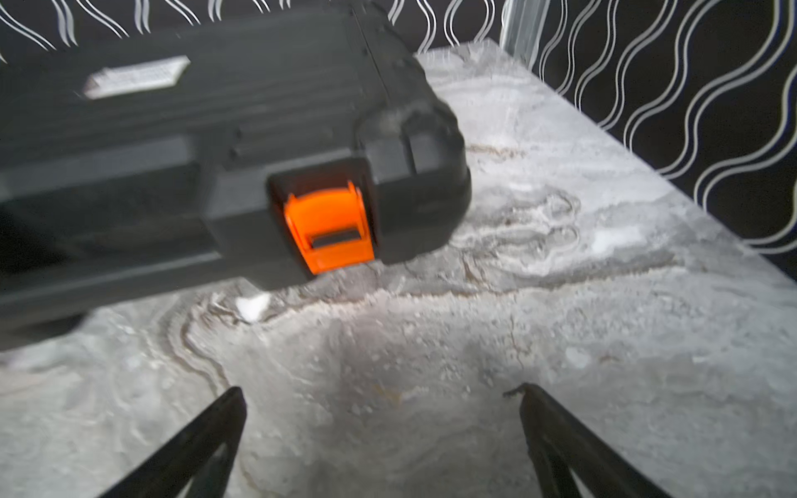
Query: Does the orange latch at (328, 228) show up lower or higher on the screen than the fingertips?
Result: higher
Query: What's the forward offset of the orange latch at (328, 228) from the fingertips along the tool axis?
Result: 64 millimeters
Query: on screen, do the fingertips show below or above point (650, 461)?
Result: above
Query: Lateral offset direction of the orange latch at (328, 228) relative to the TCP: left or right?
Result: left
